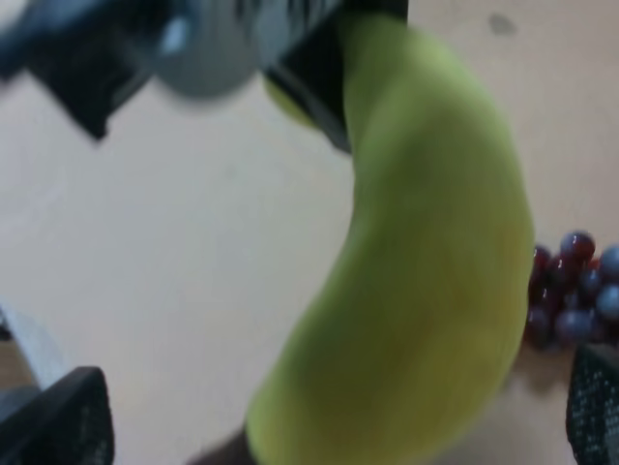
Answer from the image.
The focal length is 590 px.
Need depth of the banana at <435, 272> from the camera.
approximately 14.0 centimeters

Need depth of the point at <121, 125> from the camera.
approximately 47.3 centimeters

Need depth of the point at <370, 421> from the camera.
approximately 13.2 centimeters

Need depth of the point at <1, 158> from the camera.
approximately 47.3 centimeters

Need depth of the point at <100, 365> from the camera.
approximately 37.6 centimeters

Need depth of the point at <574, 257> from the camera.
approximately 32.3 centimeters

